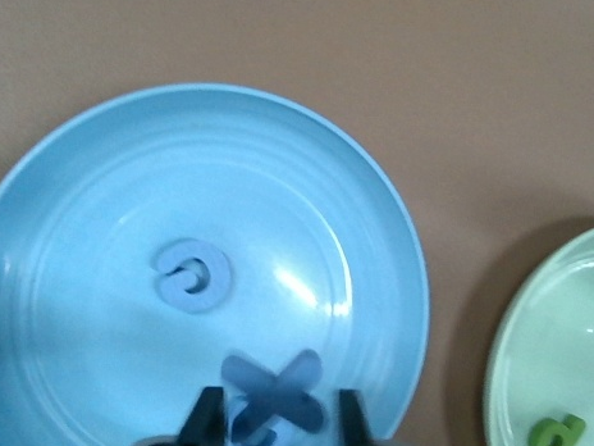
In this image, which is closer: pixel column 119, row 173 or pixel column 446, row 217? Pixel column 119, row 173
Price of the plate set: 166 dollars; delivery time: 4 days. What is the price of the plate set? The plate set costs 166 dollars.
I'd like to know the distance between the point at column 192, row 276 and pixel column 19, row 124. 3.8 inches
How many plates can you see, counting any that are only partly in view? There are two plates in view.
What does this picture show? Your dark gripper fingers are over a large blue plate holding blue letter-like pieces, with part of a pale green plate and a green piece to the right, all on a brown surface.
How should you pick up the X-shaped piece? Gently pinch it across its middle.
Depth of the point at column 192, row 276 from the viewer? 8.7 inches
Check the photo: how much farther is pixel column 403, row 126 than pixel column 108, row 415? 1.9 inches
